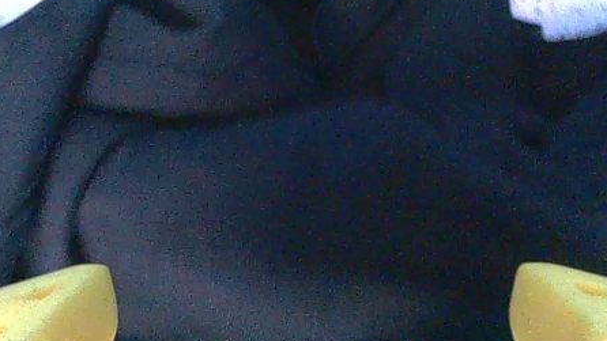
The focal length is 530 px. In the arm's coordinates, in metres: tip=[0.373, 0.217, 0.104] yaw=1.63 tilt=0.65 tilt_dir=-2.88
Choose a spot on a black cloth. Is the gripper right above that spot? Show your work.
Black cloth: at (291, 116)
Going straight down, the gripper lands at: (330, 268)
Error right in the image ~ -0.011 m
Error up in the image ~ 0.036 m
Image right, in the arm's axes = (cos(yaw), sin(yaw)) = (cos(1.63), sin(1.63)) = (-0.059, 0.998)
Image up, in the arm's axes = (-sin(yaw), cos(yaw)) = (-0.998, -0.059)
Move = error right * image right + error up * image up = -0.011 * (-0.059, 0.998) + 0.036 * (-0.998, -0.059) = (-0.035, -0.013) m
New position = tip + move = (0.373, 0.217) + (-0.035, -0.013) = (0.338, 0.204) m
Distance to move = sqrt((-0.035)**2 + (-0.013)**2) = 0.037 m
Lined up (within 0.02 m)? 0.037 >= 0.02, so no
